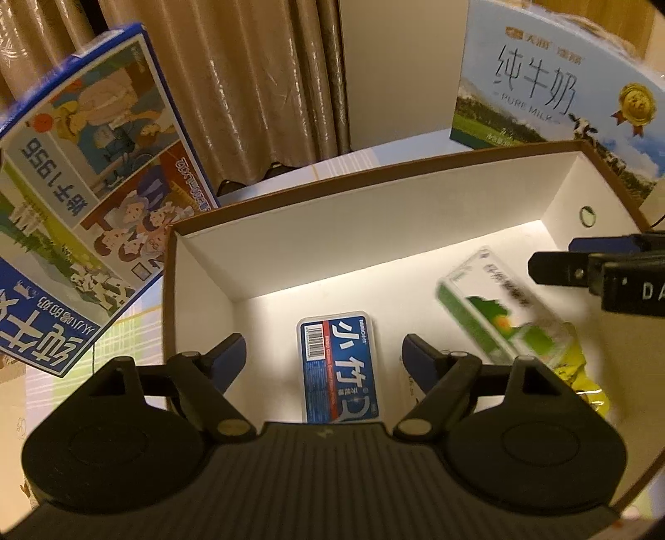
depth of the blue floss case at [338, 366]
Use cm. Digits only. 20.6
Pick the farther one: the blue milk carton case at [83, 199] or the surface at [232, 359]. blue milk carton case at [83, 199]
Along the viewing direction, how far away is the surface at [544, 375] (cm)? Digits only. 7.1
Please tell me whether the surface at [249, 4] or the brown cardboard box at [374, 178] is farther from the camera. surface at [249, 4]
The surface at [546, 343] — depth (cm)? Digits only. 18.4
How much is the distance from the blue milk carton case at [83, 199] to the blue floss case at [338, 366] (cm)? Digits only. 23.1
